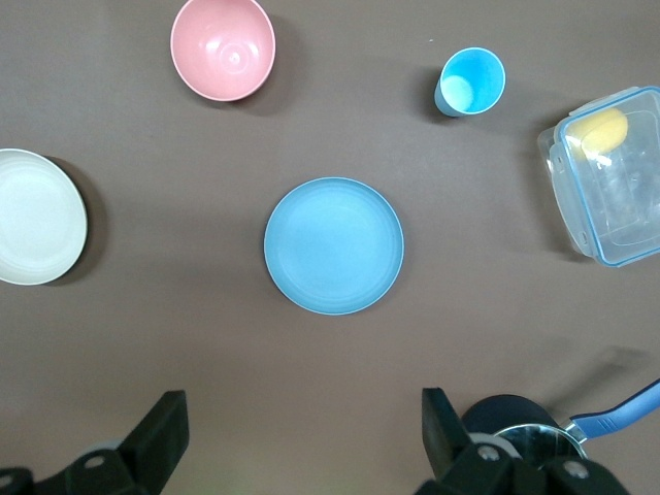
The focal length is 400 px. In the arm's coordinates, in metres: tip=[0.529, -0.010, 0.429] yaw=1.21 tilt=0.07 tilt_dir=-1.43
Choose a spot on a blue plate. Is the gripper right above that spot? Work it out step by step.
Blue plate: at (333, 244)
Spot straight below the gripper: (339, 246)
Gap right in the image ≈ -0.008 m
Gap up in the image ≈ 0.002 m
Image right, in the arm's axes = (cos(yaw), sin(yaw)) = (cos(1.21), sin(1.21)) = (0.353, 0.936)
Image up, in the arm's axes = (-sin(yaw), cos(yaw)) = (-0.936, 0.353)
Move = gap right * image right + gap up * image up = -0.008 * (0.353, 0.936) + 0.002 * (-0.936, 0.353) = (-0.005, -0.007) m
Target = tip + move = (0.529, -0.010) + (-0.005, -0.007) = (0.524, -0.017) m
Length of the move = sqrt((-0.005)^2 + (-0.007)^2) = 0.009 m
Lined up (within 0.02 m)? 0.009 < 0.02, so yes
